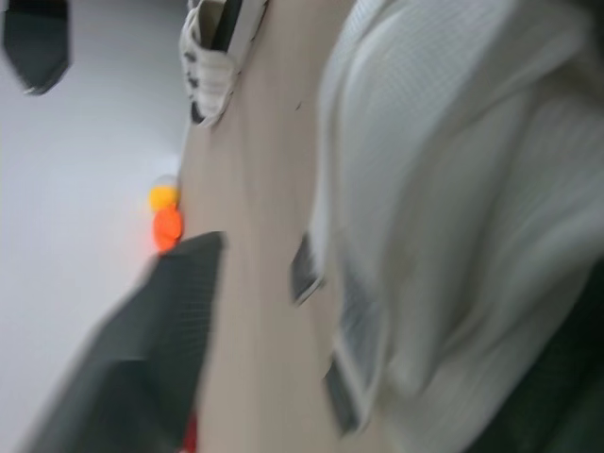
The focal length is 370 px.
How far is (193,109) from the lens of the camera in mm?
478

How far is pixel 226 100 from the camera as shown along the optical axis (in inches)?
18.11
